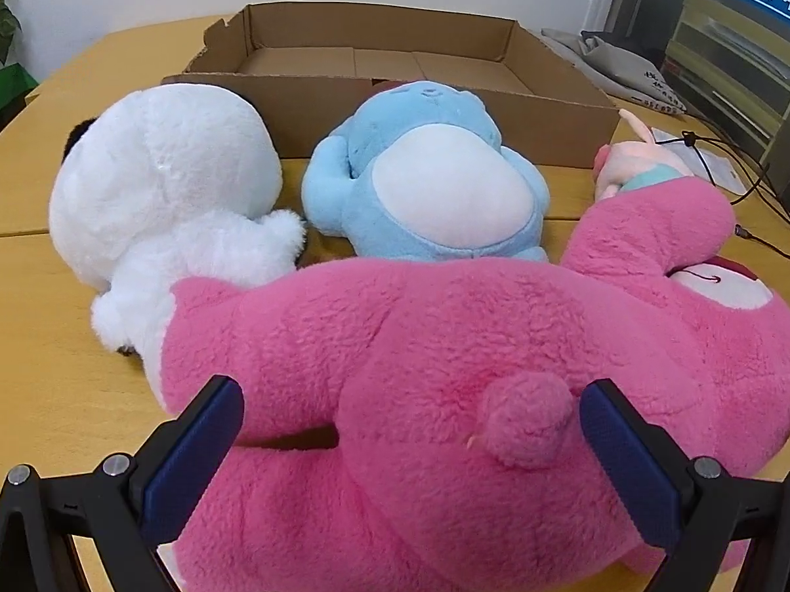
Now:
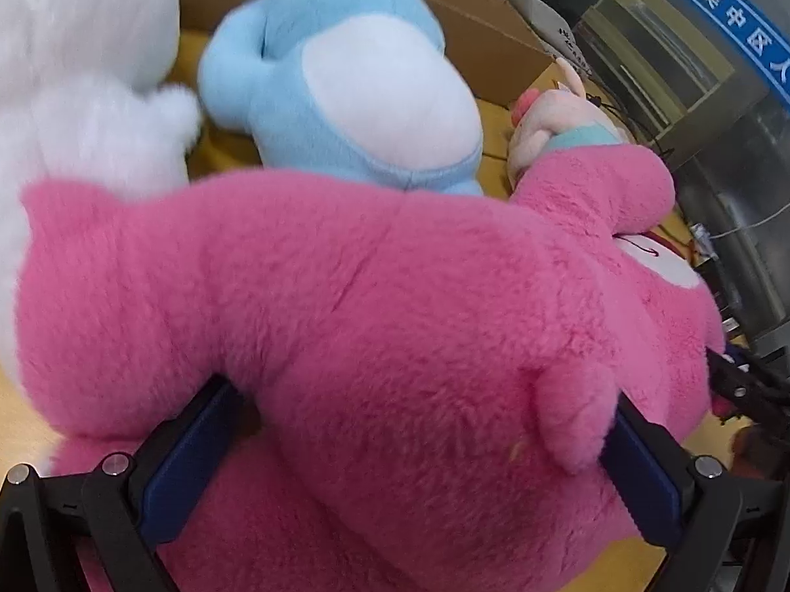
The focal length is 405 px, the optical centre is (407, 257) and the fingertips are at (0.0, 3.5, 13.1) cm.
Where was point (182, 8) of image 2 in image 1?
[279, 146]
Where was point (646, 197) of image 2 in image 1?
[693, 222]
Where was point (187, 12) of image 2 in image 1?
[289, 146]
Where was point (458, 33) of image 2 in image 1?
[527, 112]
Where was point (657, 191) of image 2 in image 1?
[704, 213]
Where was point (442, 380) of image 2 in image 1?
[415, 384]
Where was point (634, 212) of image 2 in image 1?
[684, 241]
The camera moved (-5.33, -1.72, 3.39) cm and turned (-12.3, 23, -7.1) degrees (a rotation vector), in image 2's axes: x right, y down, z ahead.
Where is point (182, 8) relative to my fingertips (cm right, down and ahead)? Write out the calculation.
Match in image 1: (279, 146)
Lens distortion: too large to triangulate
Depth: about 19.8 cm
Right of the camera: about -14.8 cm
Down from the camera: about -16.5 cm
From the fingertips = (right, down, depth) - fingertips = (-14.8, -16.5, 19.8) - (0.0, 3.5, 13.1) = (-14.8, -20.0, 6.7) cm
Between the fingers? no
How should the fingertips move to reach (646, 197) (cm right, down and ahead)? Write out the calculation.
Match in image 1: (693, 222)
Lens distortion: too large to triangulate
Depth: about 21.5 cm
Right of the camera: about 14.7 cm
Down from the camera: about -3.7 cm
From the fingertips = (right, down, depth) - fingertips = (14.7, -3.7, 21.5) - (0.0, 3.5, 13.1) = (14.7, -7.2, 8.4) cm
Between the fingers? no
